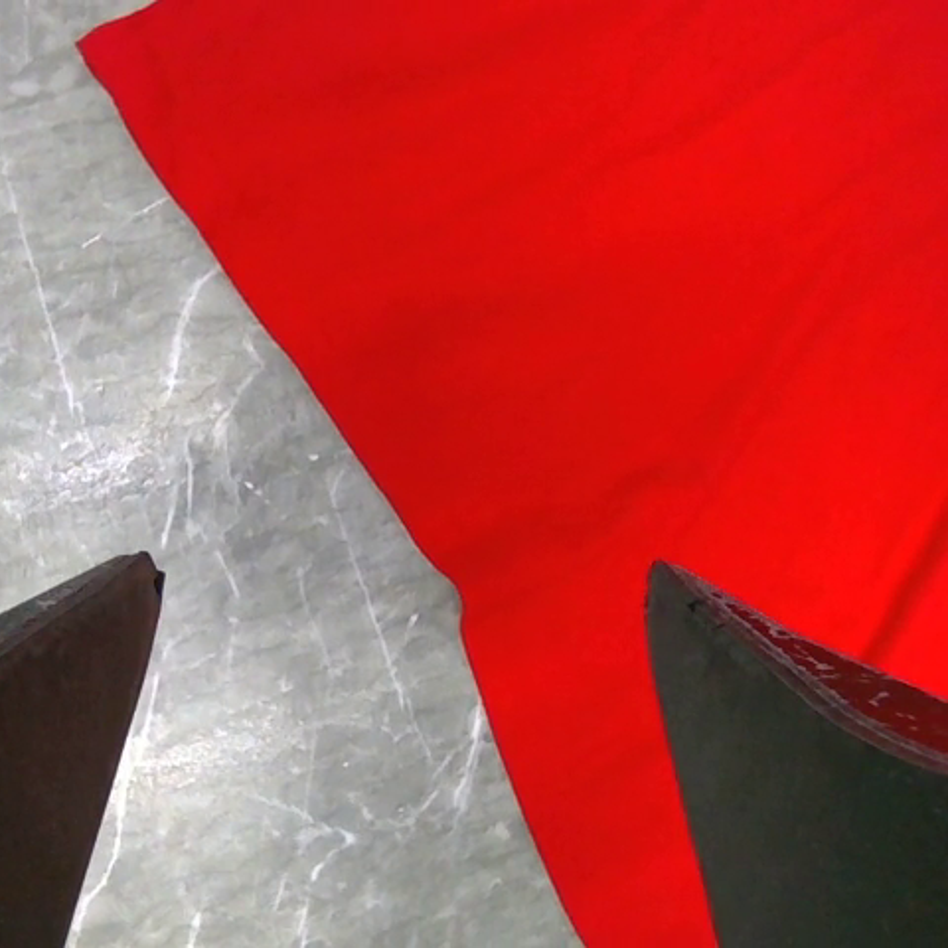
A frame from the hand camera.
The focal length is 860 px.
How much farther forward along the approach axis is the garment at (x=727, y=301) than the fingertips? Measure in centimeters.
Around 20.2 cm.
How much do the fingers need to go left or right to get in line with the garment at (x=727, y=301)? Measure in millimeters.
Right 127 mm.
